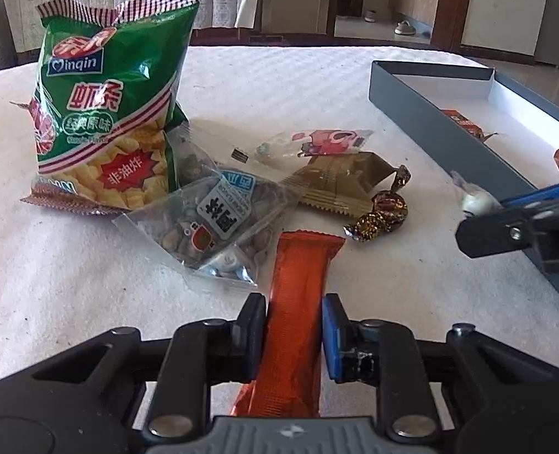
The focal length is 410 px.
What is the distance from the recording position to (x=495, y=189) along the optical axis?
267 millimetres

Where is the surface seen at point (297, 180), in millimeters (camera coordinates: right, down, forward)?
(11, -30, 264)

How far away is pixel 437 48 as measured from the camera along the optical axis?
9.615 ft

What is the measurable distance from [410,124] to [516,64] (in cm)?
354.0

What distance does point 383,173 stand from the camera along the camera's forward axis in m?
0.26

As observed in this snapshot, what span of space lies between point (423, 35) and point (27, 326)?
12.321 ft

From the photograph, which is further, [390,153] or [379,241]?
[390,153]

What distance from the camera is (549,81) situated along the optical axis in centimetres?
273.1

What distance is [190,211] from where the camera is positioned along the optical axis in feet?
0.73

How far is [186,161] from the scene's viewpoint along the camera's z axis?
24.0 cm

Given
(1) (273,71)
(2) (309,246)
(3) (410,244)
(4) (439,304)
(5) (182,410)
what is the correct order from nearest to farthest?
(5) (182,410), (2) (309,246), (4) (439,304), (3) (410,244), (1) (273,71)

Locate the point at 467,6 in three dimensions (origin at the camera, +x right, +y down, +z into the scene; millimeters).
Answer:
(1459, -1712, 2640)

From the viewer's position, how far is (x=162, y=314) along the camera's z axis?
19.9 cm

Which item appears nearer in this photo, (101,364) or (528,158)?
(101,364)

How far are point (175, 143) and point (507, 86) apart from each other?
1.351 feet

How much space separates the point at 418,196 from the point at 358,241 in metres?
0.08

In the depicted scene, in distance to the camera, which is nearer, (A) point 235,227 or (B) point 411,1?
(A) point 235,227

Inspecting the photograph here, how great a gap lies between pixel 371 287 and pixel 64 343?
0.534 ft

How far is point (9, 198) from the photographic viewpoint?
26.7 cm

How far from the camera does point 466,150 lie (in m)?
0.29

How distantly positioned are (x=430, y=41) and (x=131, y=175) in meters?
3.47

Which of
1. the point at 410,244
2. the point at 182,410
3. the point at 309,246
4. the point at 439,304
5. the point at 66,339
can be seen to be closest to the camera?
the point at 182,410

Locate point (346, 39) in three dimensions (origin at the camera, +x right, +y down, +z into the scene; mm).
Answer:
(480, -1356, 2754)
